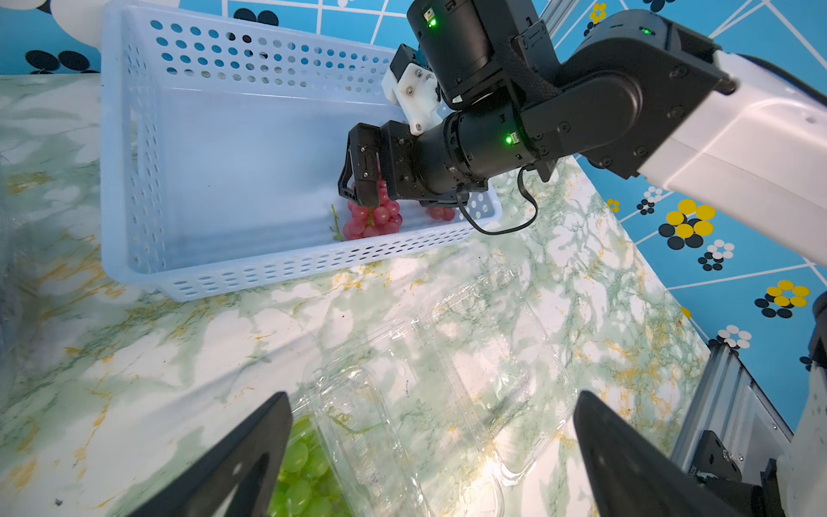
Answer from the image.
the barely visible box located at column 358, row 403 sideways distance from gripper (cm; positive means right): -6.6
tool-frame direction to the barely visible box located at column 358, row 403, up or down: down
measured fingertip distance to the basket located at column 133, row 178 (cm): 27.1
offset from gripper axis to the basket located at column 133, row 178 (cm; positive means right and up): [-22.2, 3.0]
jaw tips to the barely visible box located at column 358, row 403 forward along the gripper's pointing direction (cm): 12.2
